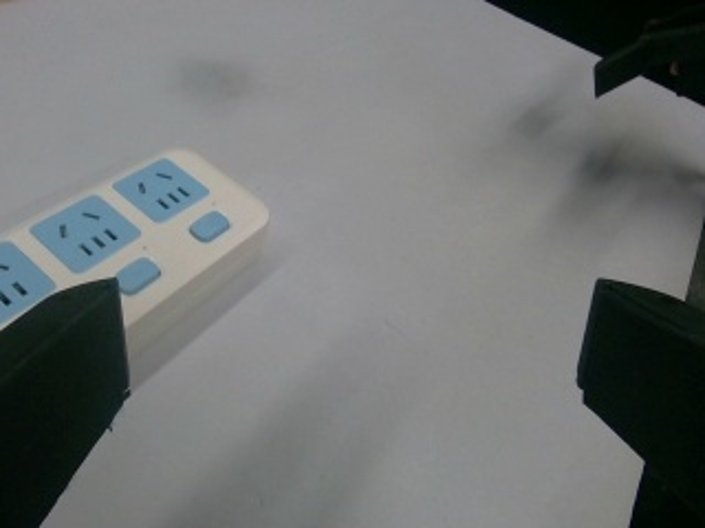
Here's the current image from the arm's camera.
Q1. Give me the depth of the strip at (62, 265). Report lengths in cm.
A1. Approximately 18 cm

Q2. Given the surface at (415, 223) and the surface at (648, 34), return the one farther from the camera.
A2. The surface at (648, 34)

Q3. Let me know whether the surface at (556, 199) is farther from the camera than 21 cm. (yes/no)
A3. Yes

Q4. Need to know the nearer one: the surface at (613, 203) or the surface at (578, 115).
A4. The surface at (613, 203)

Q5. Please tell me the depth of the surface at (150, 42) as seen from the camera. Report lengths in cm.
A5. Approximately 35 cm

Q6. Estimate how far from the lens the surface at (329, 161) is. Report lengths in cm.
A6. Approximately 32 cm

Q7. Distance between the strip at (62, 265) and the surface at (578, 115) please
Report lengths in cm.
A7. Approximately 44 cm

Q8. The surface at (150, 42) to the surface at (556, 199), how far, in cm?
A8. Approximately 32 cm

